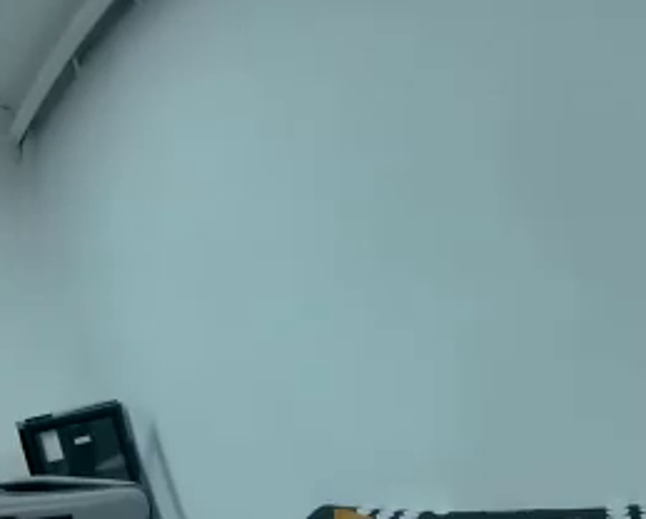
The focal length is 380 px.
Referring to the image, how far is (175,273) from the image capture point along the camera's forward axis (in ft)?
4.269

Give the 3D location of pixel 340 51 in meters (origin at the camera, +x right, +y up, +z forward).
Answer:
(0.027, 0.539, 0.973)

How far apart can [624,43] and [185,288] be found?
1.329 metres

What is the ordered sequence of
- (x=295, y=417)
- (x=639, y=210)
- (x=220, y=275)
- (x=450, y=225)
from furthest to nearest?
(x=220, y=275) → (x=295, y=417) → (x=450, y=225) → (x=639, y=210)

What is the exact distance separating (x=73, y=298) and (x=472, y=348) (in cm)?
193.5

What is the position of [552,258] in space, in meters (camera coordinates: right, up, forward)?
(0.422, 0.019, 0.630)

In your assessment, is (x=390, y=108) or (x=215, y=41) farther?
(x=215, y=41)

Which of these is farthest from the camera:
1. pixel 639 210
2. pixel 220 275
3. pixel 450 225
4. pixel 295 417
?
pixel 220 275

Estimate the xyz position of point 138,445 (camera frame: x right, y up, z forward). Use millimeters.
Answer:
(-822, -738, 1465)

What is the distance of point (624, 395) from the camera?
516mm

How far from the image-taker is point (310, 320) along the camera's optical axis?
3.122ft

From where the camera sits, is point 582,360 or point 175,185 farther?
point 175,185

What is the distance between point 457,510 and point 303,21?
4.390 ft

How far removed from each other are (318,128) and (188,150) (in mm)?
542

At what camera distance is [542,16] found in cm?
67.7

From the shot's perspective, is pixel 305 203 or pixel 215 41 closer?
pixel 305 203

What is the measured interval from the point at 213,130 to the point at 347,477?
3.617ft

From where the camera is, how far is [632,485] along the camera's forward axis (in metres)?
0.471

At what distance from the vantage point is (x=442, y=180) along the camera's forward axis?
30.65 inches

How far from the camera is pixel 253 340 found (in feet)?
3.502

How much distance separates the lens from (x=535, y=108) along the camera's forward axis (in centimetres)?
67.6

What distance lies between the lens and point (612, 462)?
0.504 meters

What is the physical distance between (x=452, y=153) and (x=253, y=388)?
0.807 m
